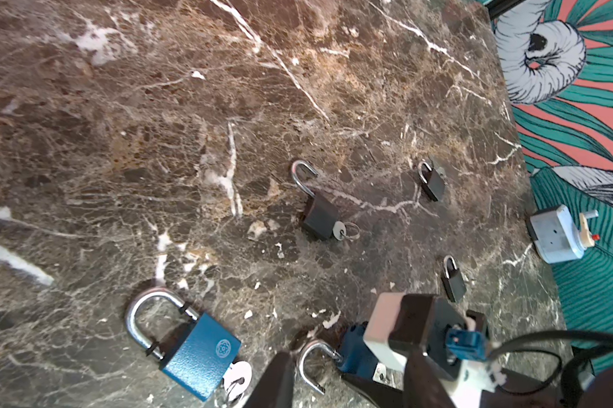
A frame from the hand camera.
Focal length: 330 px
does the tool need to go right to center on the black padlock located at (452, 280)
yes

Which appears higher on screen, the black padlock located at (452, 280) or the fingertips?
the black padlock located at (452, 280)

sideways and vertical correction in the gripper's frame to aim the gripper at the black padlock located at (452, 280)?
right 13.8 cm, down 19.6 cm

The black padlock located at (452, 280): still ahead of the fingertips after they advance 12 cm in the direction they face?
yes

